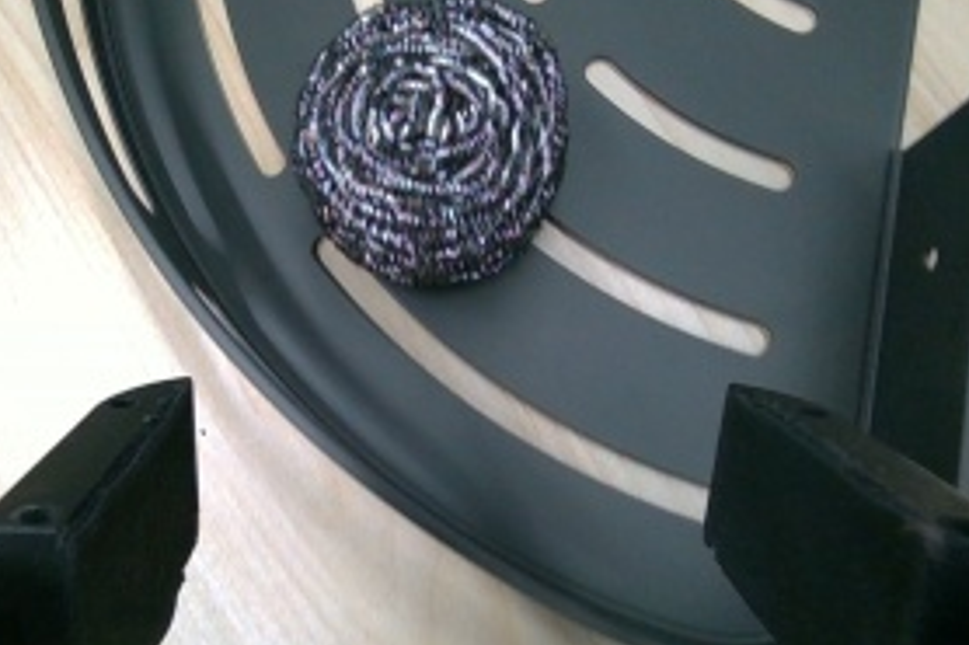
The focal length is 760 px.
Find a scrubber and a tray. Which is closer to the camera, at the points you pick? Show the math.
Scrubber: pixel (433, 137), depth ≈ 14.8 cm
Tray: pixel (688, 228), depth ≈ 18.1 cm
Compare the depths: 14.8 < 18.1
Closer: scrubber
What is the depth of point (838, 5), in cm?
18.5
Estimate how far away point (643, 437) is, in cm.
17.5
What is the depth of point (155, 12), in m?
0.201
